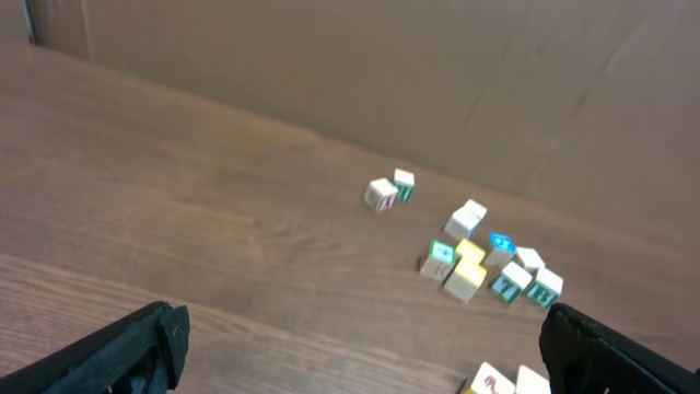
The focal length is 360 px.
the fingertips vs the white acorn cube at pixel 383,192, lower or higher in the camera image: lower
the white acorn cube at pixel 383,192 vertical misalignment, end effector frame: 5in down
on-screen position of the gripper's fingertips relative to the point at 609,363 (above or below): above
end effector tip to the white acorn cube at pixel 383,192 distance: 15in
